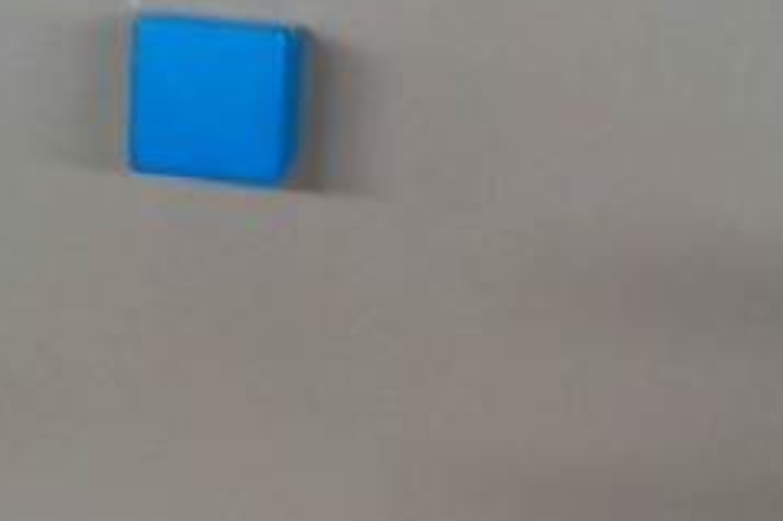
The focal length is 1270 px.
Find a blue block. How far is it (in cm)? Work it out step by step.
Pixel: (217, 86)
Edges: (131, 93), (298, 107)
Span in pixels = sqrt((298 - 131)^2 + (107 - 93)^2) = 168 px
Real span: about 5.4 cm
Depth = focal length * real span / span in pixels = 1270 * 5.4 / 168 = 40.8 cm
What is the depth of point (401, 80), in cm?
44.7
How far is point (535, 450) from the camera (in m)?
0.484
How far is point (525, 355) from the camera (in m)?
0.474
